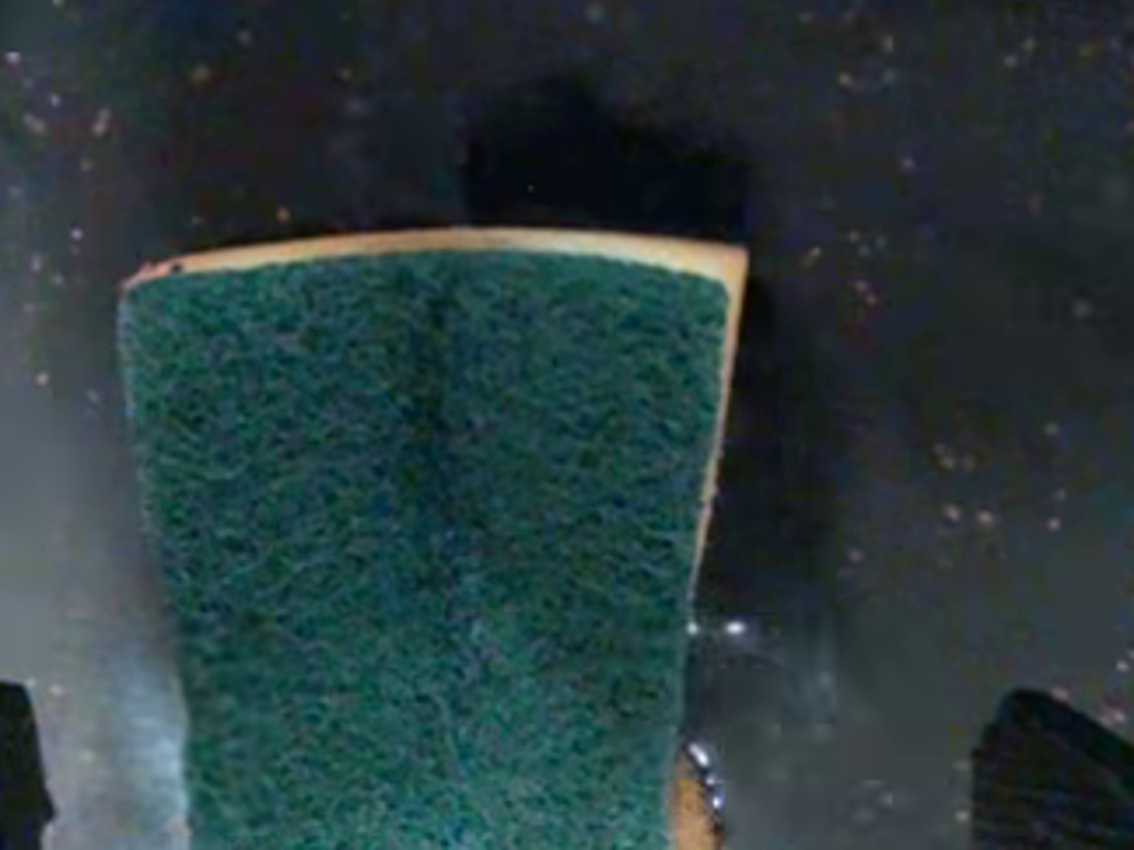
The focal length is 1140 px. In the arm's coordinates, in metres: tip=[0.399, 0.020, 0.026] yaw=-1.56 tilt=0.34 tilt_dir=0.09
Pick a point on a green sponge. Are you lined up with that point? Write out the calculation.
Green sponge: pixel (428, 589)
Where the gripper would land: (501, 693)
Error right in the image ~ -0.007 m
Error up in the image ~ 0.010 m
Image right, in the arm's axes = (cos(yaw), sin(yaw)) = (cos(-1.56), sin(-1.56)) = (0.011, -1.000)
Image up, in the arm's axes = (-sin(yaw), cos(yaw)) = (1.000, 0.011)
Move = error right * image right + error up * image up = -0.007 * (0.011, -1.000) + 0.010 * (1.000, 0.011) = (0.010, 0.007) m
New position = tip + move = (0.399, 0.020) + (0.010, 0.007) = (0.409, 0.027) m
Distance to move = sqrt(0.010**2 + 0.007**2) = 0.012 m
Lined up (within 0.02 m)? 0.012 < 0.02, so yes
